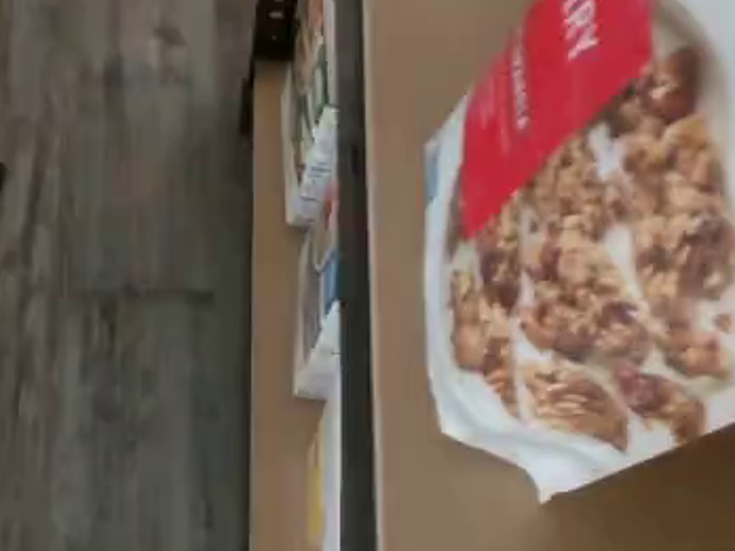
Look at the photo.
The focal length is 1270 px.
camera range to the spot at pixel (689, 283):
10.2 inches
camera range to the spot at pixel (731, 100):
9.6 inches
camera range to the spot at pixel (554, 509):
14.0 inches
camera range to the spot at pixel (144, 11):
50.3 inches
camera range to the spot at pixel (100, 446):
42.5 inches
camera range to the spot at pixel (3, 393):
42.8 inches
